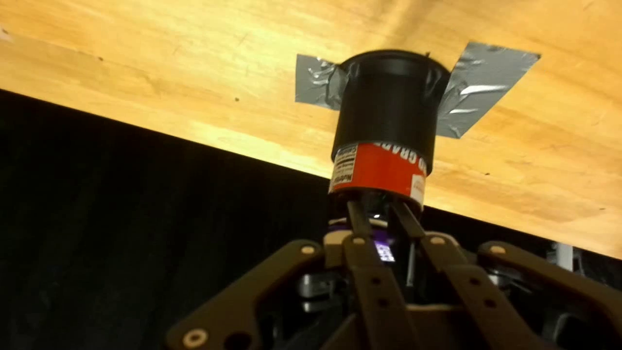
The distance between the lens and the surface at [507, 126] is 314 millimetres.
The surface at [420, 87] lies at roughly 261 millimetres from the camera.
The estimated depth of the surface at [575, 27] from the camera is 210 millimetres.
The photo places the surface at [262, 280] at a depth of 104 millimetres.
The surface at [233, 75] and the surface at [115, 277] differ in depth, and the closer of them is the surface at [233, 75].
